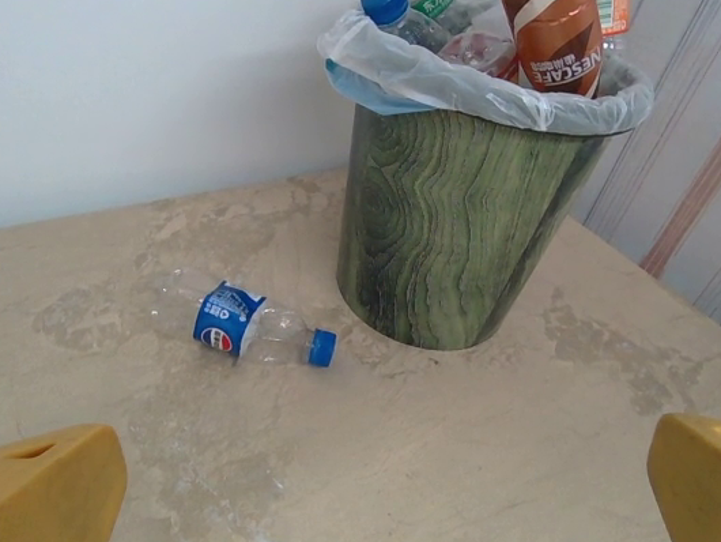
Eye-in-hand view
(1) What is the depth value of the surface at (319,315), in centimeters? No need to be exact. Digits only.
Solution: 52
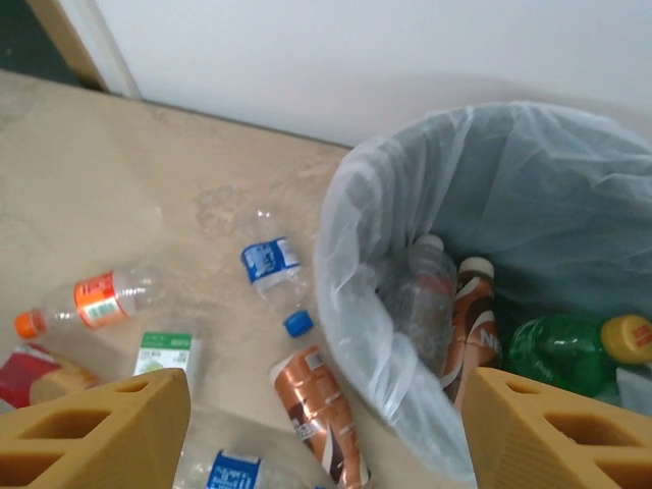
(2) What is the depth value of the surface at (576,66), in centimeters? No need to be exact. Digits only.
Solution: 41
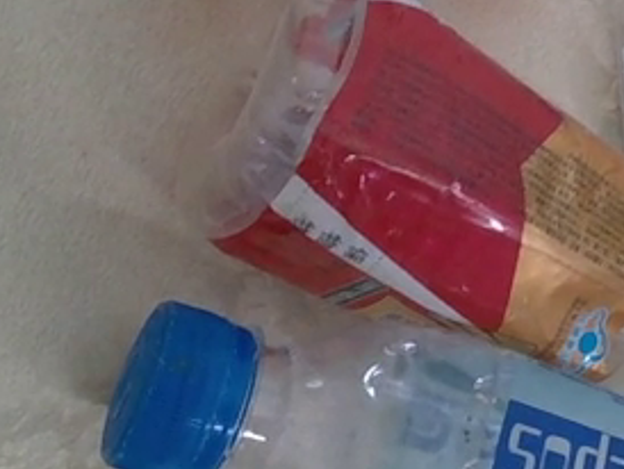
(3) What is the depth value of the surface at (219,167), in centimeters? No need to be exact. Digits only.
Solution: 17
